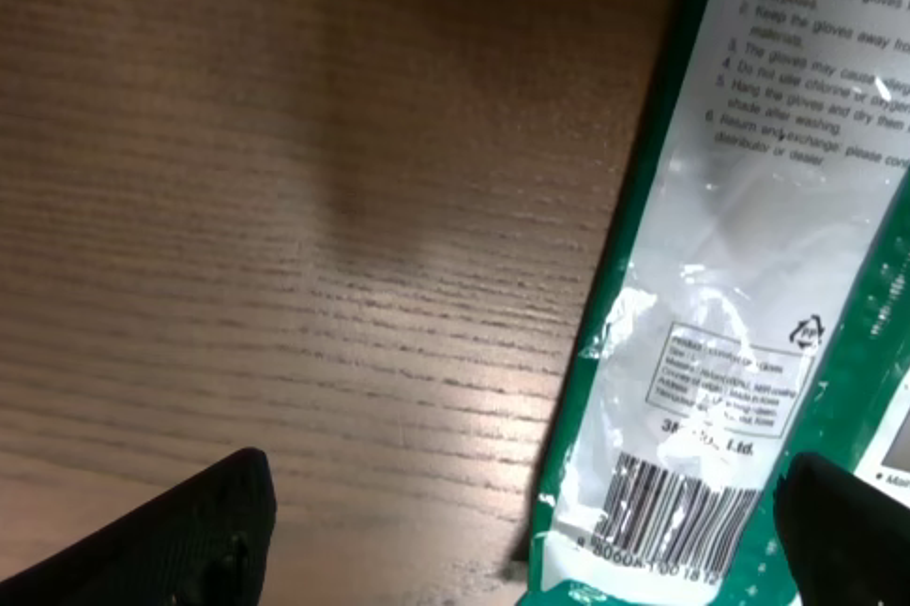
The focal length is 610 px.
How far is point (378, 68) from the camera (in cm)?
12.5
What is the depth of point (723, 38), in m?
0.117
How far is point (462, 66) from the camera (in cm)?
12.5
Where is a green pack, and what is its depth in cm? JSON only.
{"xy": [852, 308], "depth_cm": 13.2}
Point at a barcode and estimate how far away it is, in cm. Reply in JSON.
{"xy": [674, 522], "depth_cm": 15.2}
